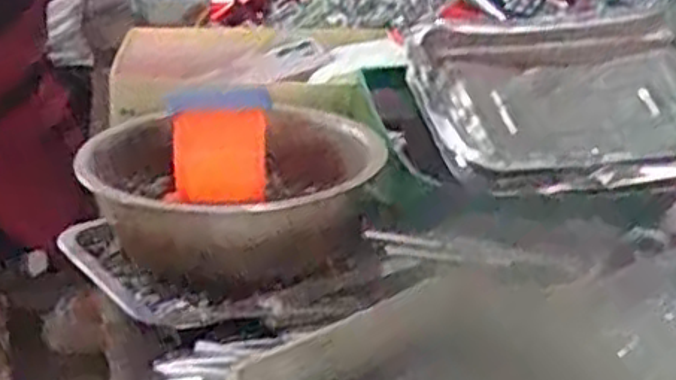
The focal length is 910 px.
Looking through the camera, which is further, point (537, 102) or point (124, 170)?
point (537, 102)

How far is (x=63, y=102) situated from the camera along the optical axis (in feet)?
4.93

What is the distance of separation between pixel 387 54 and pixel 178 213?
0.45m

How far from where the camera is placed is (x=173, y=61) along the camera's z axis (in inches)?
38.95

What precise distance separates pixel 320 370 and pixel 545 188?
0.27 metres

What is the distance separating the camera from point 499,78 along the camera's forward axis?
2.622ft

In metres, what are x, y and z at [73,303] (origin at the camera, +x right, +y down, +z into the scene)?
(-0.451, 0.196, 1.523)

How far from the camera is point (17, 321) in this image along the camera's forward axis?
1585 mm

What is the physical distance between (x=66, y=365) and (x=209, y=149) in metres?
1.14

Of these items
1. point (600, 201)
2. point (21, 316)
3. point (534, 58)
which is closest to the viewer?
point (600, 201)

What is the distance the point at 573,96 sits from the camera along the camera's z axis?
799 millimetres

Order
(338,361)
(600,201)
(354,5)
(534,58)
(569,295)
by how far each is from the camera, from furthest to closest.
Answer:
(354,5) > (534,58) > (600,201) > (569,295) > (338,361)

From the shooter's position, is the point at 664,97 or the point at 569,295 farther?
the point at 664,97

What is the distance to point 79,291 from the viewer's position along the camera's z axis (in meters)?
1.51

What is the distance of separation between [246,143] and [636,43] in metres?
0.39

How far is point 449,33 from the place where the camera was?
80.6 cm

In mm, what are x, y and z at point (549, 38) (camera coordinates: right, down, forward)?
(178, -131, 830)

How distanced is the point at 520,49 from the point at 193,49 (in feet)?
1.18

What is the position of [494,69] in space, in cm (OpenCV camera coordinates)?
(12.8, -10.2, 80.3)

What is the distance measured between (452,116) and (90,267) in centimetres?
30.8

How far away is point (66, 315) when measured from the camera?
1.54 metres

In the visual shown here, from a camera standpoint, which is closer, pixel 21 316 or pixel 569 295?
pixel 569 295

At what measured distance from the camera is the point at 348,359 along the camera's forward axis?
21.13 inches
